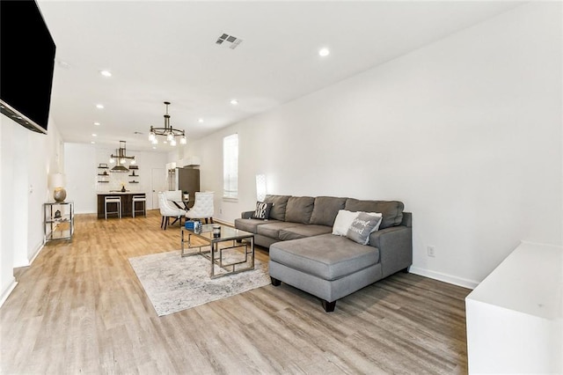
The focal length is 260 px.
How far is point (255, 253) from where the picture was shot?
4.46m

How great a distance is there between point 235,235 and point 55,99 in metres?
4.65

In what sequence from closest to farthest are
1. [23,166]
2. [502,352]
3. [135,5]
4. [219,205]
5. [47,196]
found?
[502,352], [135,5], [23,166], [47,196], [219,205]

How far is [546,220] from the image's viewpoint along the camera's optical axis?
95.7 inches

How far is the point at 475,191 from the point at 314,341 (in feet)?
7.79

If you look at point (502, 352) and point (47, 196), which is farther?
point (47, 196)

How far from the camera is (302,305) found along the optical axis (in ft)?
8.36

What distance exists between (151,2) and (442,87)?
3.25 meters

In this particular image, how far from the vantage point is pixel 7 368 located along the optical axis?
1.67m

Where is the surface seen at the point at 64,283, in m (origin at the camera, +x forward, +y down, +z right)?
(3.11, 1.15, -2.59)

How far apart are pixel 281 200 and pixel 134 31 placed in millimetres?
3406

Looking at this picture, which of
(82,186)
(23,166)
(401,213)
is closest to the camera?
(401,213)

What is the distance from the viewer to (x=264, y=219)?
4.97m

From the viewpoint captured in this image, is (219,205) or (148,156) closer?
(219,205)

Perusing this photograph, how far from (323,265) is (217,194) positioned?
6.35 m

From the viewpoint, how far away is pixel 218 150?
8172mm

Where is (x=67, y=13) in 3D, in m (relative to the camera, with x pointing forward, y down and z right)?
(2.54, -1.69, -2.09)

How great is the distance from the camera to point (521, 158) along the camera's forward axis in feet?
8.41

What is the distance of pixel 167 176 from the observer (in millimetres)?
11156

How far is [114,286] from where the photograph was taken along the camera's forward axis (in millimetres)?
3033

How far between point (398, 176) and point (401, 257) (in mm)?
1071

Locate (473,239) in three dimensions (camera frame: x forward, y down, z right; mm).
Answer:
(2887, 581, 2132)

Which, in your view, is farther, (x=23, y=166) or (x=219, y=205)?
(x=219, y=205)
